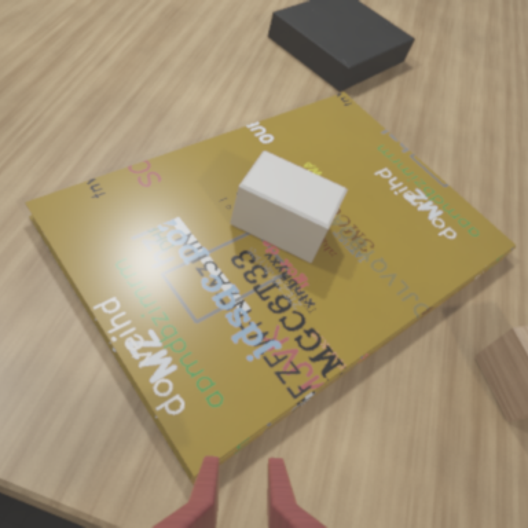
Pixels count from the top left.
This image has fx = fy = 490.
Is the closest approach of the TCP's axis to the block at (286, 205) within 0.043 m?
no
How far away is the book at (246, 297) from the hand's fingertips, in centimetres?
Around 10.2 cm to the book at (246, 297).
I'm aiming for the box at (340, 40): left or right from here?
Looks like right.
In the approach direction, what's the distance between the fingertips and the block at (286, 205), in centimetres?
9.5 cm more.
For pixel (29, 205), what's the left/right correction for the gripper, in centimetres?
Estimate: 10.7 cm to the left.
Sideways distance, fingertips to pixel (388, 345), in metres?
About 0.072 m to the right, I think.
